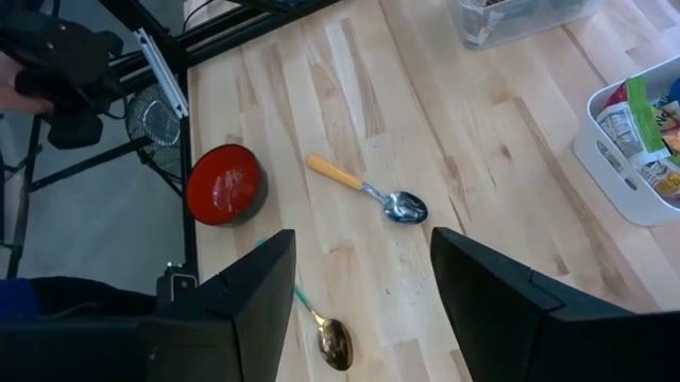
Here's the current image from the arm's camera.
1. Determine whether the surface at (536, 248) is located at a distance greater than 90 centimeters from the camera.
no
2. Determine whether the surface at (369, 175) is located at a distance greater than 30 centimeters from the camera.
yes
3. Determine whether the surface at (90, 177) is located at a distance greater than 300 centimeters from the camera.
no
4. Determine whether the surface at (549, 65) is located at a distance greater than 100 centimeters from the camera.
no
